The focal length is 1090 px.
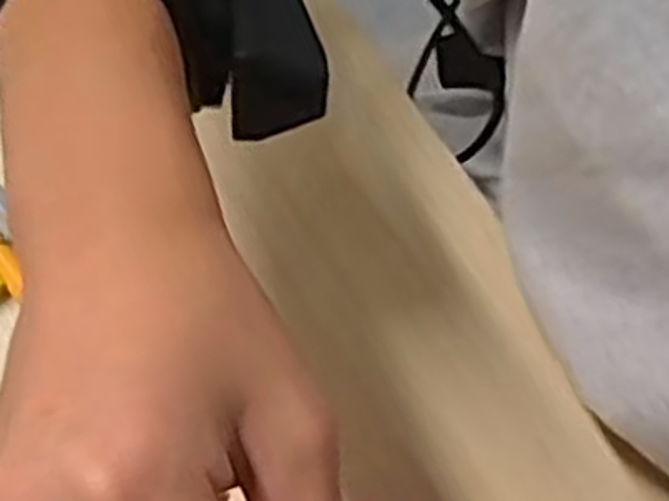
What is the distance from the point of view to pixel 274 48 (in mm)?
323

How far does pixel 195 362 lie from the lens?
23.6 cm

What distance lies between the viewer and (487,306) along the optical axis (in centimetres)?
50.6

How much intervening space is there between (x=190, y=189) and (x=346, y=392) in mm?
233

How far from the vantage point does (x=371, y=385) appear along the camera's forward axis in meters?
0.489

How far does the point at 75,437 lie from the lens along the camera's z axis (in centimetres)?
22.3

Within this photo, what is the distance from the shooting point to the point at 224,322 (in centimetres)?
24.8

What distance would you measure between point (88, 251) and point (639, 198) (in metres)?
0.205

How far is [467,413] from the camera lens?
0.488 m

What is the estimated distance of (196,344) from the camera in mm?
239

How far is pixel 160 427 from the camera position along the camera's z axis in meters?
0.222

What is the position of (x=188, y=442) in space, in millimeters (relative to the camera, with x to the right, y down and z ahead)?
(-31, 40, 224)

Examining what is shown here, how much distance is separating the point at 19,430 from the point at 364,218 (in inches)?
11.37

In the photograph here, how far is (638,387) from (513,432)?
8.9cm

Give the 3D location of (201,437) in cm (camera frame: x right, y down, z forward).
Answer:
(-2.8, 4.0, 22.6)

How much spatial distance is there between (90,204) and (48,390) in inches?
2.02

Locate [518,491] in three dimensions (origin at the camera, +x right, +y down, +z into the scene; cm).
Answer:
(7.9, 10.5, 47.6)

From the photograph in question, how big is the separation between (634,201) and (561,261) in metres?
0.055
